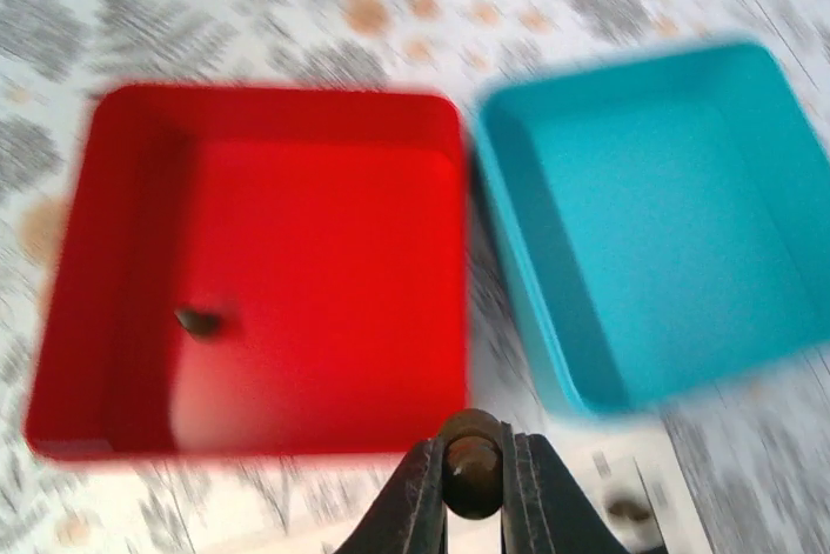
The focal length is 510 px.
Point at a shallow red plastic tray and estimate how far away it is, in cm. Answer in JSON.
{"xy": [269, 208], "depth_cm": 29.6}
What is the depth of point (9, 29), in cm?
31.6
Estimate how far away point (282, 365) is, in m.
0.272
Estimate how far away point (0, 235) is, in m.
0.280
